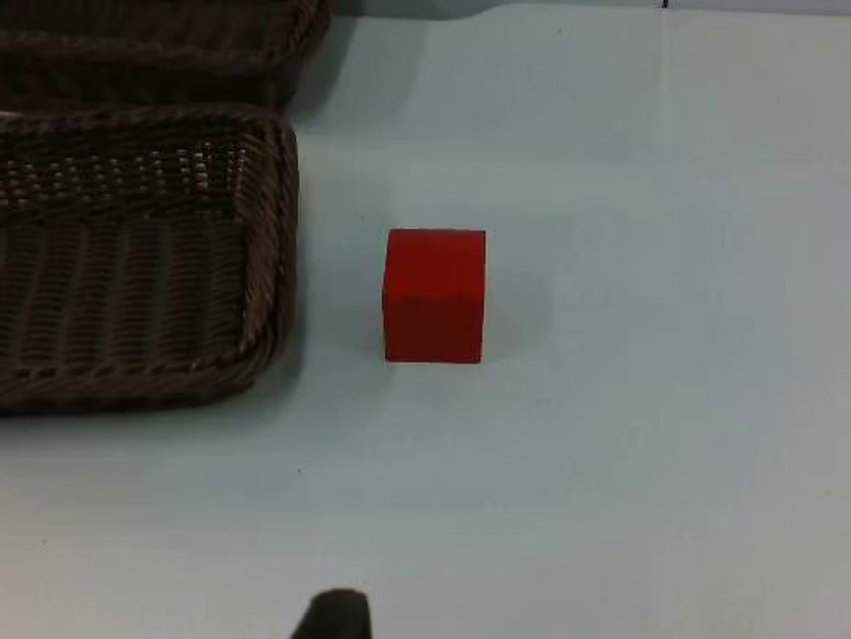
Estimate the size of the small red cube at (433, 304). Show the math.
Physical size ≈ 6.5 cm
Endpoints: (432, 361), (435, 231)
Size in the image = √((435 - 432)² + (361 - 231)²) = 130 px
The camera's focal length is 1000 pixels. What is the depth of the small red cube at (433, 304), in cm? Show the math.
Distance from the camera = focal length · physical size / size in the image = 1000 · 6.5 / 130 = 50.0 cm
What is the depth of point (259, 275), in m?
0.48
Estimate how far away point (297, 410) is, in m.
0.49
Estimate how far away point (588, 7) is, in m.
0.73
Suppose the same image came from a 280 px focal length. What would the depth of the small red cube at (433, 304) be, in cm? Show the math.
Distance from the camera = focal length · physical size / size in the image = 280 · 6.5 / 130 = 14.0 cm
